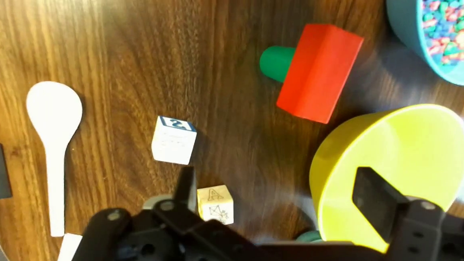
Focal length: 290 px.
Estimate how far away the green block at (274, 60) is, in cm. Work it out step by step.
Actual size ≈ 2.7 cm
Opposite edges: (269, 77), (280, 46)
Size in the image = √((280 − 269)² + (77 − 46)²) = 33 px
Distance = focal length × actual size ÷ size in the image = 290 × 2.7 ÷ 33 = 23.7 cm
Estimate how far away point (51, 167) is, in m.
0.245
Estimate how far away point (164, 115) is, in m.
0.265
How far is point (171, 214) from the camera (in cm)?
11.0
